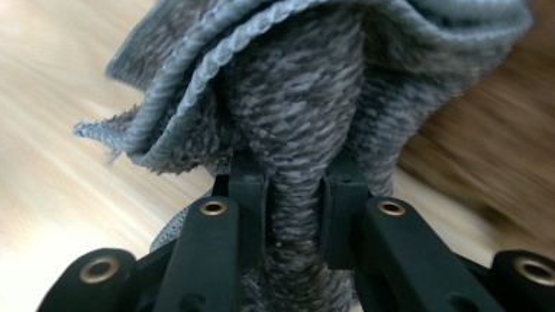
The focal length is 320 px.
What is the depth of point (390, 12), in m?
0.067
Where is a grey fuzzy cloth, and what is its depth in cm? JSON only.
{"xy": [294, 61], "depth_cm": 7.0}
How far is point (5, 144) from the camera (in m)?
0.183
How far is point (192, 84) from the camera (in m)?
0.071
